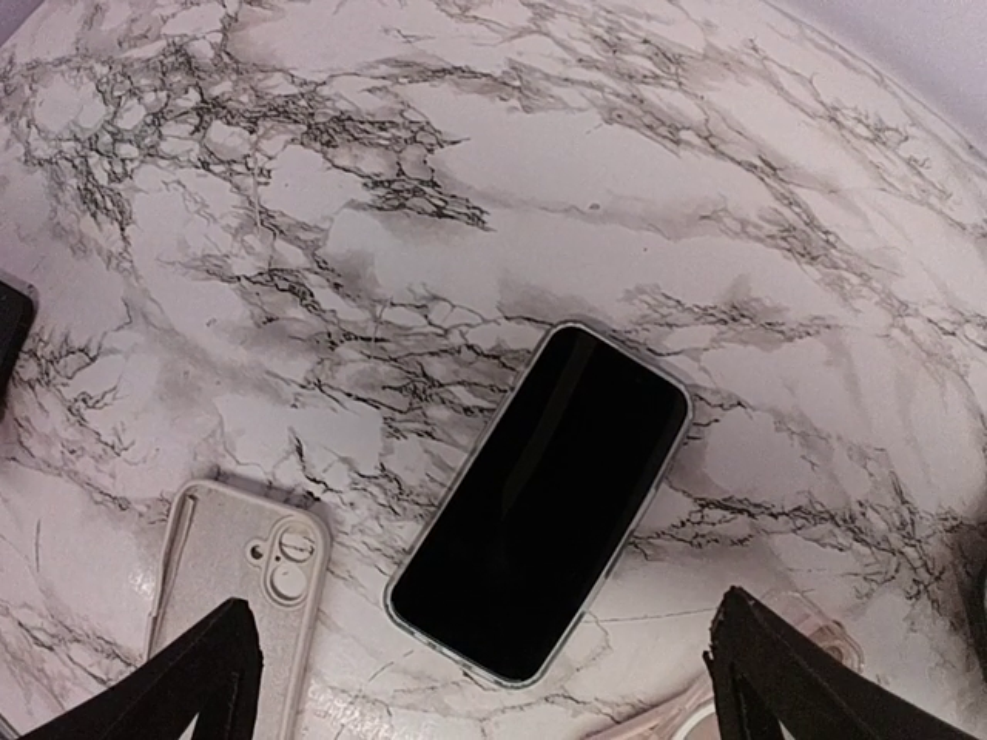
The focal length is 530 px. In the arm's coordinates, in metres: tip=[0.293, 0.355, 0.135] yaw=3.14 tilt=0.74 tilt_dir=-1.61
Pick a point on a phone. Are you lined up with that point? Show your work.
Phone: at (498, 581)
Going straight down, the gripper lands at: (476, 575)
Error right in the image ≈ 0.009 m
Error up in the image ≈ -0.003 m
Image right, in the arm's axes = (cos(yaw), sin(yaw)) = (cos(3.14), sin(3.14)) = (-1.000, 0.002)
Image up, in the arm's axes = (-sin(yaw), cos(yaw)) = (-0.002, -1.000)
Move = error right * image right + error up * image up = 0.009 * (-1.000, 0.002) + (-0.003) * (-0.002, -1.000) = (-0.009, 0.003) m
New position = tip + move = (0.293, 0.355) + (-0.009, 0.003) = (0.284, 0.358) m
Length of the move = sqrt((-0.009)^2 + 0.003^2) = 0.009 m
Lined up (within 0.02 m)? 0.009 < 0.02, so yes
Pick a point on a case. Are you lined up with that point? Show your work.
Case: at (464, 662)
Going straight down, the gripper lands at: (476, 575)
Error right in the image ≈ -0.005 m
Error up in the image ≈ -0.037 m
Image right, in the arm's axes = (cos(yaw), sin(yaw)) = (cos(3.14), sin(3.14)) = (-1.000, 0.002)
Image up, in the arm's axes = (-sin(yaw), cos(yaw)) = (-0.002, -1.000)
Move = error right * image right + error up * image up = -0.005 * (-1.000, 0.002) + (-0.037) * (-0.002, -1.000) = (0.005, 0.037) m
New position = tip + move = (0.293, 0.355) + (0.005, 0.037) = (0.298, 0.392) m
Length of the move = sqrt(0.005^2 + 0.037^2) = 0.037 m
Lined up (within 0.02 m)? 0.037 >= 0.02, so no
